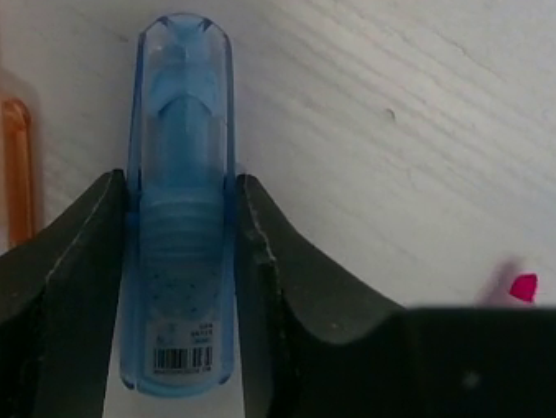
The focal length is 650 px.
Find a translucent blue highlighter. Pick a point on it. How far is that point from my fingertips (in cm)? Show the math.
Where the fingertips would meet: pixel (180, 191), depth ≈ 14.9 cm
Translucent blue highlighter: pixel (176, 352), depth ≈ 13.9 cm
Forward = object depth − fingertip depth = 13.9 − 14.9 = -1.0 cm
Right of the fingertips ≈ 0.0 cm
Down from the fingertips ≈ 3.4 cm
Straight-line distance = √(forward² + right² + down²) = √((-1.0)² + 0.0² + 3.4²) = 3.5 cm
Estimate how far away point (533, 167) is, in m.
0.150
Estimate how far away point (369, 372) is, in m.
0.043
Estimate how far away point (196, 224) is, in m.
0.138
